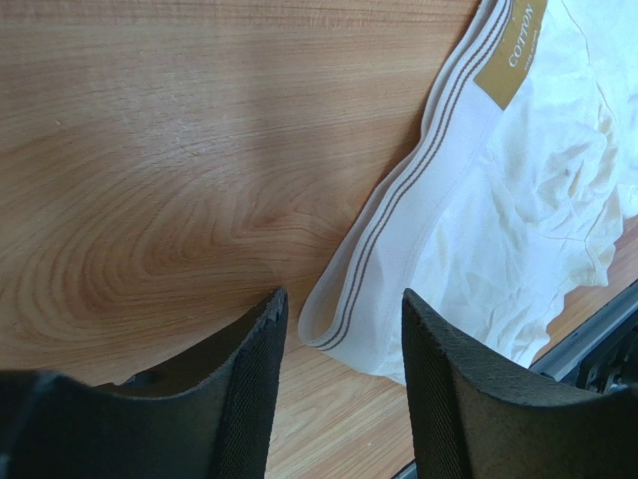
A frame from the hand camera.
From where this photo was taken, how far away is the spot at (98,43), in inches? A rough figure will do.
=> Its depth is about 4 in.
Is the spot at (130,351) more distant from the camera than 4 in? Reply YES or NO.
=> YES
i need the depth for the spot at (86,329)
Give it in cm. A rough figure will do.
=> 12 cm from the camera.
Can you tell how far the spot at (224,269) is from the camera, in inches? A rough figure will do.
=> 5 in or so.
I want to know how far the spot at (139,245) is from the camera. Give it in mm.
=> Approximately 119 mm.
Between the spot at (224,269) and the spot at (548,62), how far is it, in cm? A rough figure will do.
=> Approximately 19 cm.
